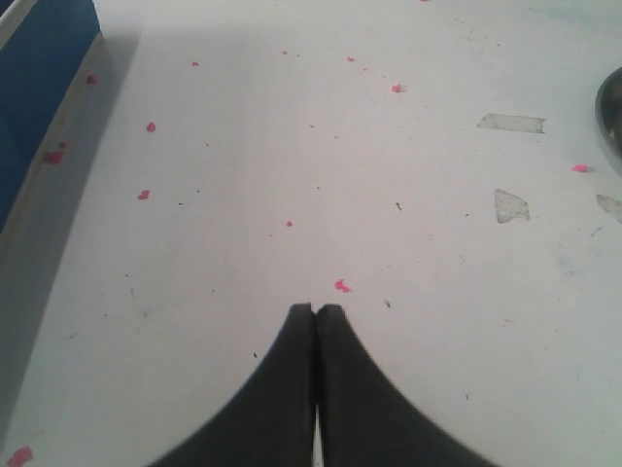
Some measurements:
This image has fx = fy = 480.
Hey, which is nearer the camera, the spot at (494, 237) or the spot at (216, 33)?
A: the spot at (494, 237)
B: the spot at (216, 33)
A
Find the depth of the spot at (95, 181).
A: 0.33m
B: 0.71m
C: 1.53m
A
I need to know which of the spot at (328, 390) and the spot at (523, 220) is farther from the camera.
A: the spot at (523, 220)
B: the spot at (328, 390)
A
How far into the scene is the spot at (16, 89), counting from the camera?
A: 0.31m
B: 0.52m
A
Not the pixel distance, the real one: how far is the spot at (494, 237) from the spot at (95, 181)?
A: 0.14m
B: 0.27m
B
I want to know how far the spot at (526, 236) is from the camera.
A: 0.30m
B: 0.16m
A
